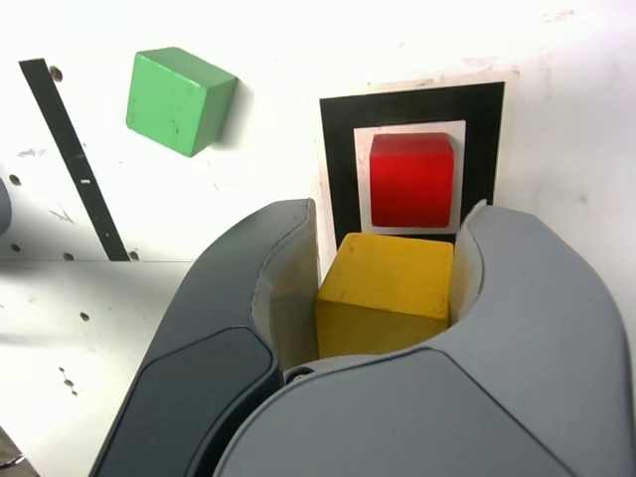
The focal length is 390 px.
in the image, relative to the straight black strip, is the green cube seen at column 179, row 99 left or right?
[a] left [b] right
b
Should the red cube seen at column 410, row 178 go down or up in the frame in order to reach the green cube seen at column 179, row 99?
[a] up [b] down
a
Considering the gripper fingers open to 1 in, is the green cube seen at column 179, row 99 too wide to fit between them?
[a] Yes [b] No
a
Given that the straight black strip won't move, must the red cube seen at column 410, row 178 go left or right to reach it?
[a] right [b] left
b
